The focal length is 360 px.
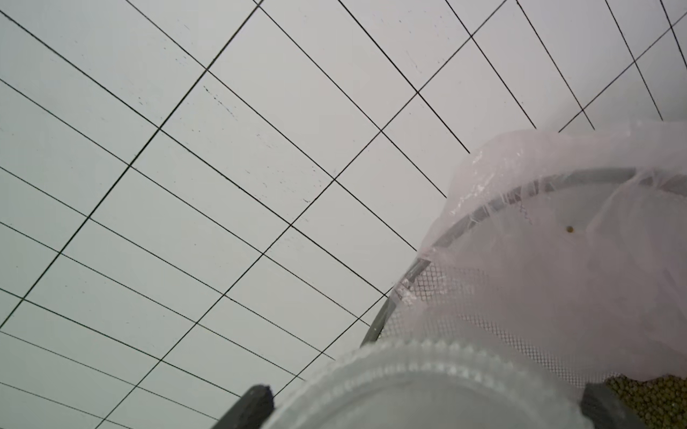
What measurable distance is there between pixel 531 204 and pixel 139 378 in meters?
0.578

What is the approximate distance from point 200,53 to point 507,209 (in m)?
0.321

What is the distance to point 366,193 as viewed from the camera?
0.442m

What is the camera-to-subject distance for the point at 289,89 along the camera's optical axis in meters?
0.387

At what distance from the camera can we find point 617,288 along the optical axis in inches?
6.87

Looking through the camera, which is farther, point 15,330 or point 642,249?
point 15,330

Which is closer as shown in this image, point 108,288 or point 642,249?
point 642,249

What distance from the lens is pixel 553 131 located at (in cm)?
39.7

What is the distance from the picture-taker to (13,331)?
52.8 centimetres

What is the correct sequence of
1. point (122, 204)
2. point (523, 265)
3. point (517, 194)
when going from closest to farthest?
1. point (517, 194)
2. point (523, 265)
3. point (122, 204)

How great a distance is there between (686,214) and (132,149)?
459mm

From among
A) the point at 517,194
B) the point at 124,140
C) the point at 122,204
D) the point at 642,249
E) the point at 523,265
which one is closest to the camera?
the point at 642,249

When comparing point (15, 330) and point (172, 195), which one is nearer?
point (172, 195)

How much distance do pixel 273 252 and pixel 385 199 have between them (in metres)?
0.152

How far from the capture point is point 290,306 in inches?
20.51

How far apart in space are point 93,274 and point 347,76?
36.3 cm

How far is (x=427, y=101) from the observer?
38.7 centimetres

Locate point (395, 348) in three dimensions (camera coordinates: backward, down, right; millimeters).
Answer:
(-73, 25, 11)

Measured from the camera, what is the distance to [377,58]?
1.207 feet

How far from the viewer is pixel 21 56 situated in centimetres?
38.1

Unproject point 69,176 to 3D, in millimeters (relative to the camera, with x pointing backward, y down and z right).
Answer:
(-434, -38, -267)

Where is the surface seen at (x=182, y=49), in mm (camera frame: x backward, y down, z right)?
(-372, -145, -145)

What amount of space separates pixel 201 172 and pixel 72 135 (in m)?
0.113
